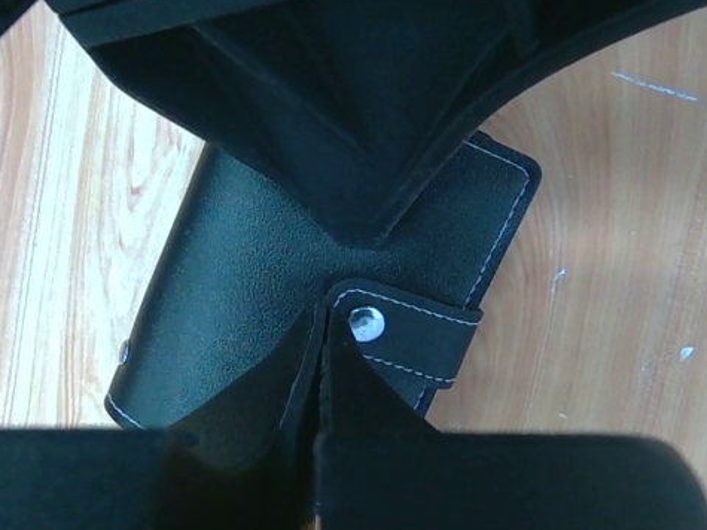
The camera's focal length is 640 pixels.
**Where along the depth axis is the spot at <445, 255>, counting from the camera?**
That's 0.156 meters.

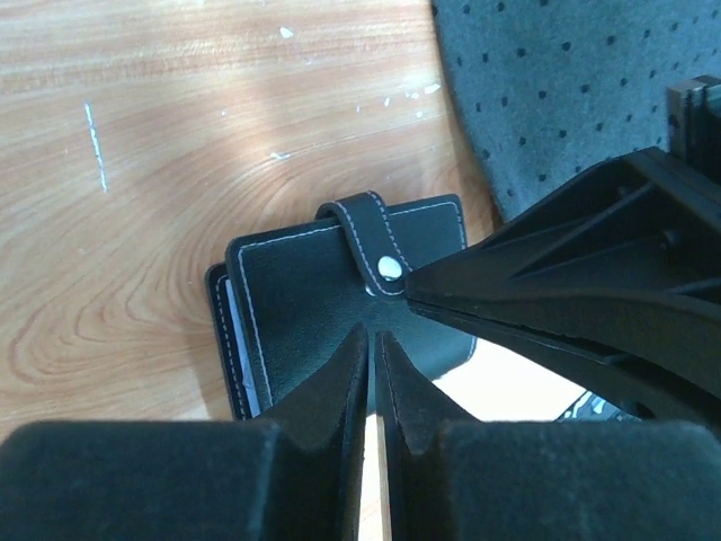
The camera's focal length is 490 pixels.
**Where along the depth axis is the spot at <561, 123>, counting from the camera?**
That's 0.240 meters.

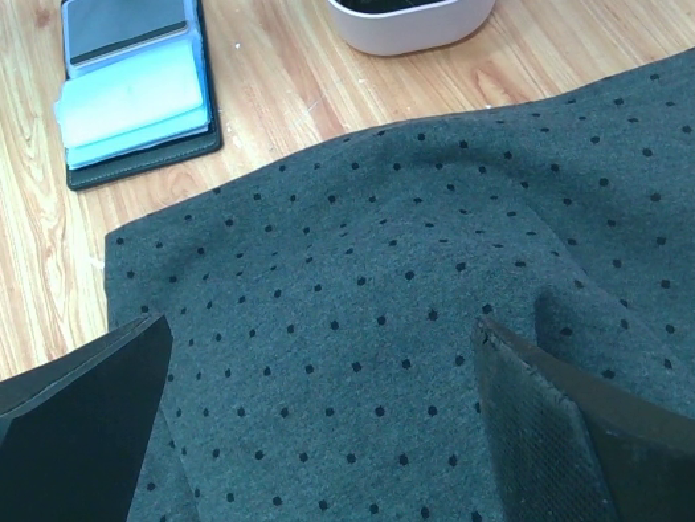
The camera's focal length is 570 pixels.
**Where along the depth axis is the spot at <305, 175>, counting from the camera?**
That's 0.324 meters.

